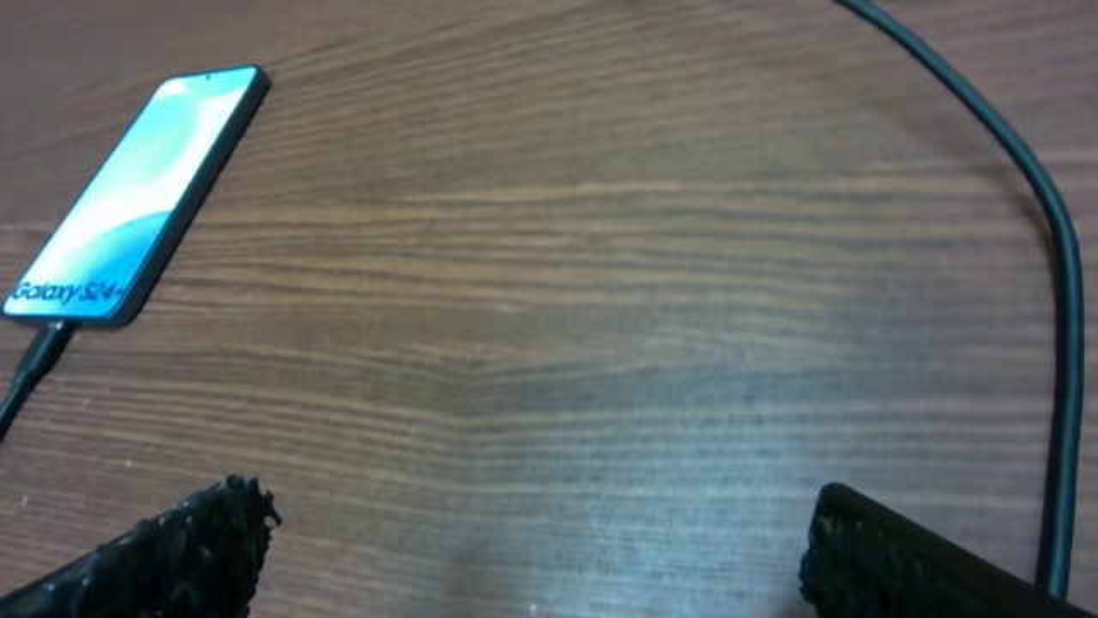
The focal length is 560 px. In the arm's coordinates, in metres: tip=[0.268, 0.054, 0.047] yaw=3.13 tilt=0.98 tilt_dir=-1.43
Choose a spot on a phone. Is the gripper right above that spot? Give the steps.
Phone: pixel (86, 284)
Spot straight below the gripper: (595, 552)
Error right in the image ~ -0.219 m
Error up in the image ~ 0.112 m
Image right, in the arm's axes = (cos(yaw), sin(yaw)) = (cos(3.13), sin(3.13)) = (-1.000, 0.012)
Image up, in the arm's axes = (-sin(yaw), cos(yaw)) = (-0.012, -1.000)
Move = error right * image right + error up * image up = -0.219 * (-1.000, 0.012) + 0.112 * (-0.012, -1.000) = (0.218, -0.115) m
Goal = tip + move = (0.268, 0.054) + (0.218, -0.115) = (0.486, -0.061) m
Length of the move = sqrt(0.218**2 + (-0.115)**2) = 0.246 m
Lined up (within 0.02 m)? 0.246 >= 0.02, so no
